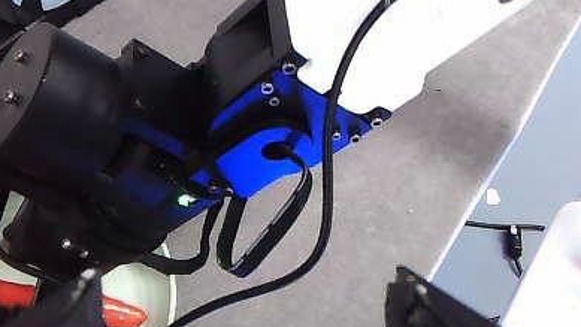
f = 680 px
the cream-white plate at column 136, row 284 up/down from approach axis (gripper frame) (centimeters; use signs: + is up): -17.2
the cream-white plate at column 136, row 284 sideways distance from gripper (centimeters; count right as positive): -7.6
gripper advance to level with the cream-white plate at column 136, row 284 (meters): 0.285
